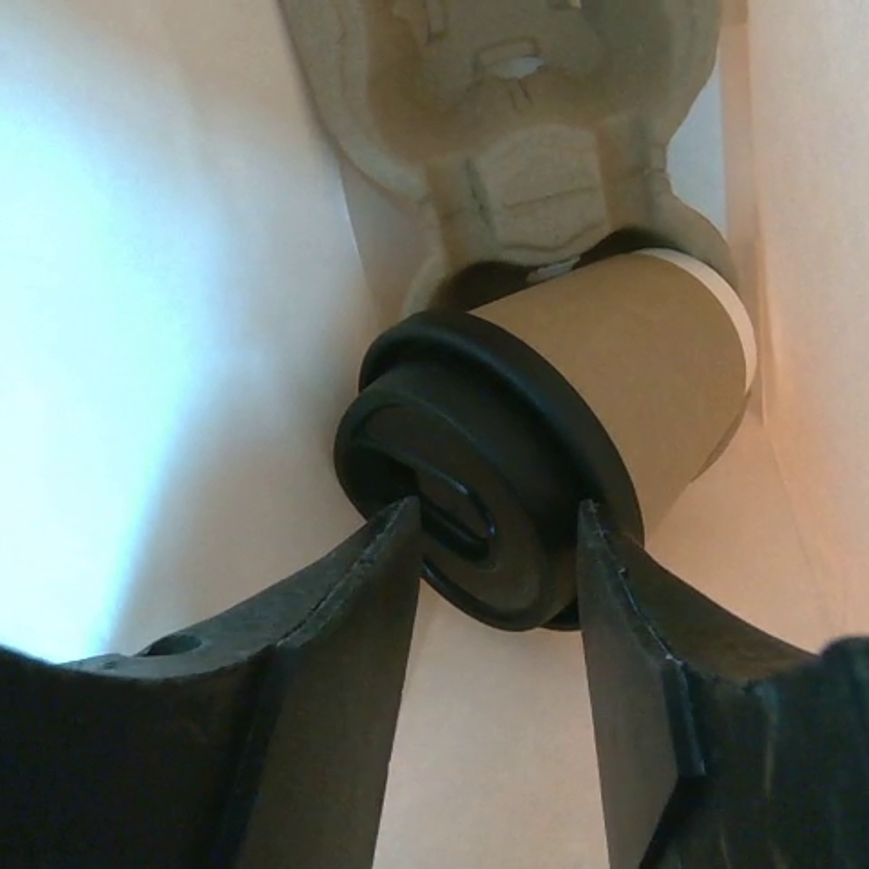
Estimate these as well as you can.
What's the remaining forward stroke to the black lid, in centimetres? 2.2cm.
